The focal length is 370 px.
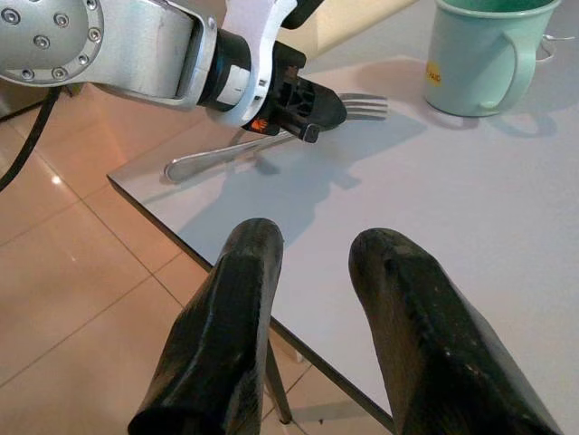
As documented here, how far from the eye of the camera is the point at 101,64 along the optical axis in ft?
0.559

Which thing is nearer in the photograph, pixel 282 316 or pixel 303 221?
pixel 282 316

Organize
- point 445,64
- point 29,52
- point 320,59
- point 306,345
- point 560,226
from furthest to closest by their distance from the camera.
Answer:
point 320,59 > point 445,64 > point 560,226 > point 306,345 > point 29,52

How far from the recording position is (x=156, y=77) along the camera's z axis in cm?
18.8

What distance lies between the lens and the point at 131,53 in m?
0.176

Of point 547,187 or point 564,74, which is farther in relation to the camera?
point 564,74

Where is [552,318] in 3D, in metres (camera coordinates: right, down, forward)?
(0.132, 0.053, 0.181)

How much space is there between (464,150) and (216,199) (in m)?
0.190

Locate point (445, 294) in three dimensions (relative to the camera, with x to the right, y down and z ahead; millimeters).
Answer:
(29, 15, 66)

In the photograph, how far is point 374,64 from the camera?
39.1 centimetres

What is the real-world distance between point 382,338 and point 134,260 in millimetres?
1145

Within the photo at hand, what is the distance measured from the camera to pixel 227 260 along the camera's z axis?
0.244 feet

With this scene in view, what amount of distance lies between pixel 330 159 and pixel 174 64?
0.138 m

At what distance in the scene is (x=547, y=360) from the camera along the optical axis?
0.549ft

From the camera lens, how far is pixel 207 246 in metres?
0.239

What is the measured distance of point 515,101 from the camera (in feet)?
0.855

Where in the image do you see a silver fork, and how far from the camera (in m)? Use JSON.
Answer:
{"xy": [362, 108], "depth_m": 0.324}

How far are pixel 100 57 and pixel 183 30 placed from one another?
43 mm
